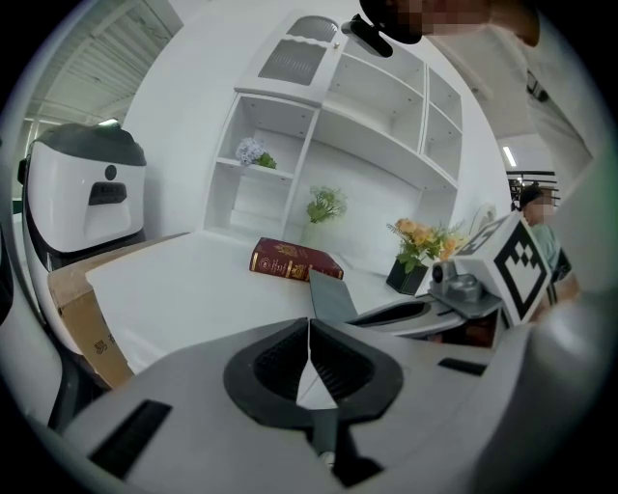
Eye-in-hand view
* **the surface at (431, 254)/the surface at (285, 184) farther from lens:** The surface at (285, 184)
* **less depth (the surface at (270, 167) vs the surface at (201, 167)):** The surface at (270, 167)
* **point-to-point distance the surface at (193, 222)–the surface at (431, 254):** 99.6 cm
